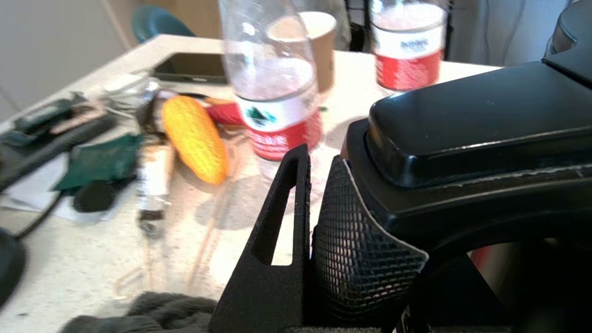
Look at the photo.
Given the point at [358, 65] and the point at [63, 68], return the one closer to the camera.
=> the point at [358, 65]
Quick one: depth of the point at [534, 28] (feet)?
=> 4.5 feet
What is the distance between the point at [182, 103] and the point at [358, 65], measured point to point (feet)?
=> 0.9 feet
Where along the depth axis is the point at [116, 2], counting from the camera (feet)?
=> 5.7 feet
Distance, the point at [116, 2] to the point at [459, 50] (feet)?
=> 5.4 feet
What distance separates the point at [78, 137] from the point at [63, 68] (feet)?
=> 4.4 feet
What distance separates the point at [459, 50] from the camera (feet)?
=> 5.1 feet
